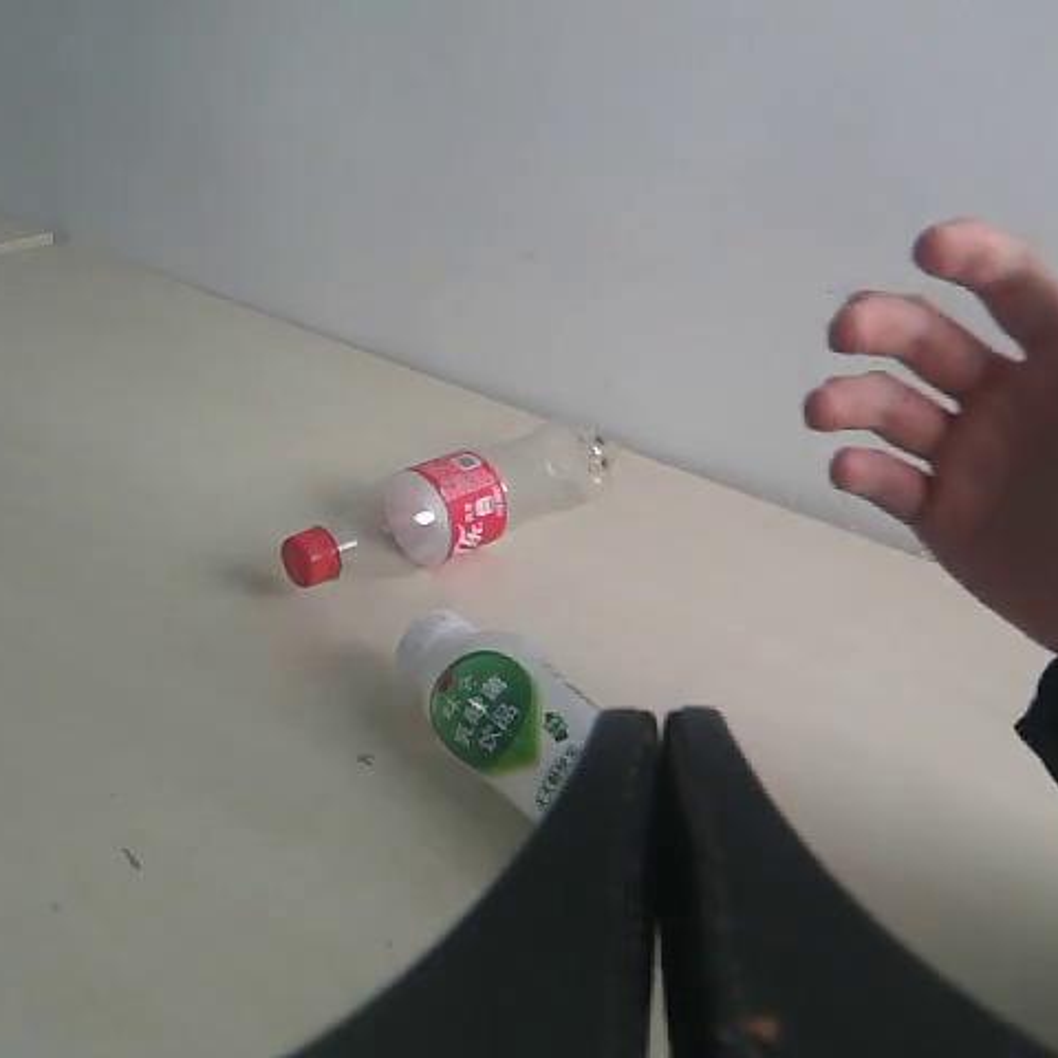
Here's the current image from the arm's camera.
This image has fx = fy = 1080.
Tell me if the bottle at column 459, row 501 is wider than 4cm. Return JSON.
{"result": true}
